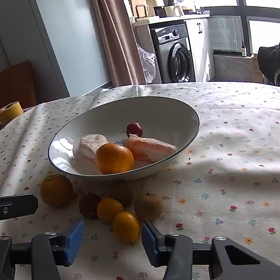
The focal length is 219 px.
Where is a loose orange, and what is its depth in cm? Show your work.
Location: (56, 190)
Endpoints: (54, 174), (58, 207)
Span in the image = √((58 - 54)² + (207 - 174)²) = 33 px
True span ≈ 3.8 cm
Distance = focal length · true span / span in the image = 219 · 3.8 / 33 = 25.2 cm
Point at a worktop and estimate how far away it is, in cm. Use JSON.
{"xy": [252, 143], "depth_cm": 24.1}
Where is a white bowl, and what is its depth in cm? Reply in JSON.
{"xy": [190, 111], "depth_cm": 27.5}
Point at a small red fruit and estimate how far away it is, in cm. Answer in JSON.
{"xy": [134, 129], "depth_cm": 29.8}
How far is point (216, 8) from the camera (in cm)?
183.8
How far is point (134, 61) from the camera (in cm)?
124.3
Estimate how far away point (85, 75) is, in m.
1.100
